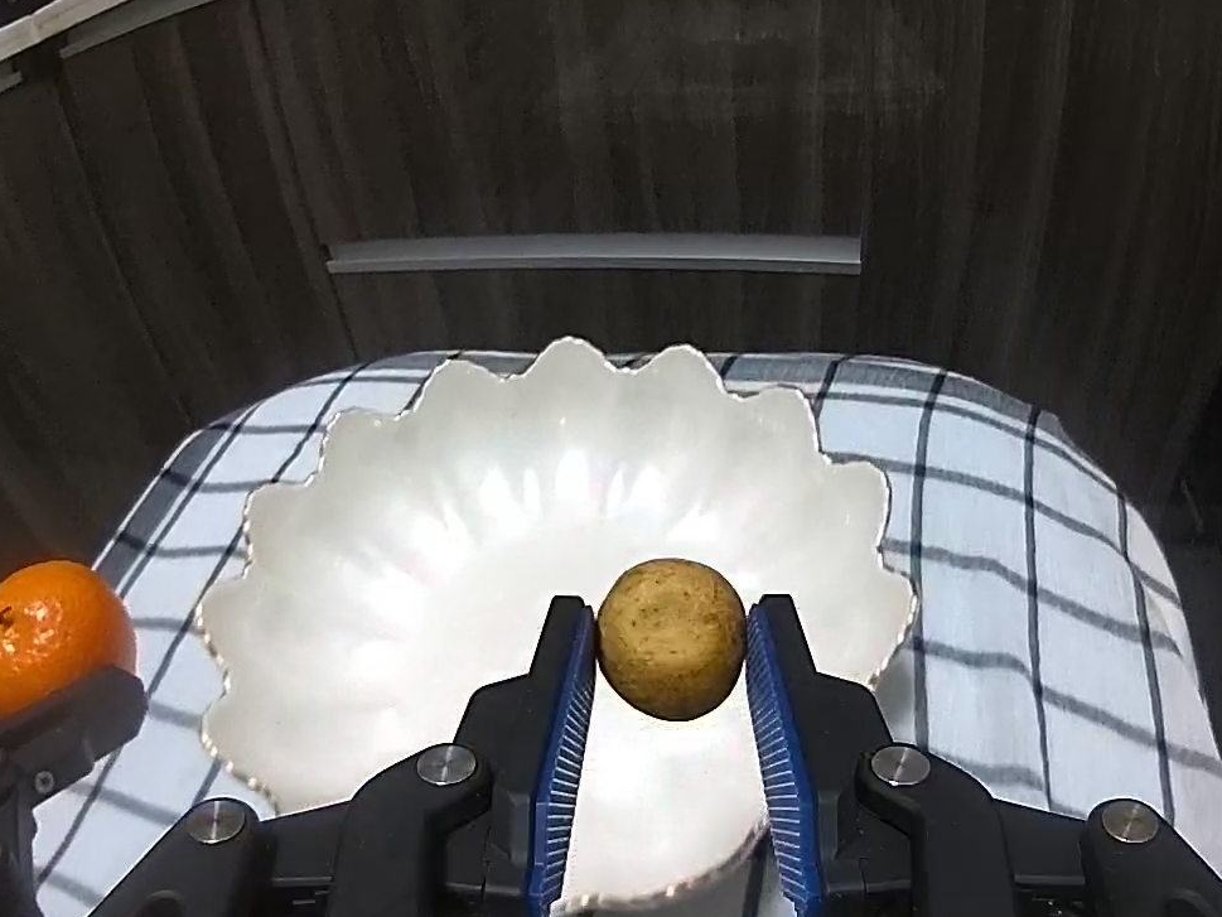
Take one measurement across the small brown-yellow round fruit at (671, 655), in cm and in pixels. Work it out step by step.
True size ≈ 2.6 cm
Edge pixels: (671, 559), (671, 720)
Size in pixels = 720 - 559 = 161 px
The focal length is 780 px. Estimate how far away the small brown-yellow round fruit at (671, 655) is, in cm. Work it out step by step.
Distance from the camera = focal length × true size / size in pixels = 780 × 2.6 / 161 = 12.6 cm
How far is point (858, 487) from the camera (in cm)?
31.1
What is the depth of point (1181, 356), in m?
0.710
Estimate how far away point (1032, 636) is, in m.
0.305
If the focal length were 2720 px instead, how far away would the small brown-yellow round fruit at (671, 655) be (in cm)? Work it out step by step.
Distance from the camera = focal length × true size / size in pixels = 2720 × 2.6 / 161 = 43.9 cm
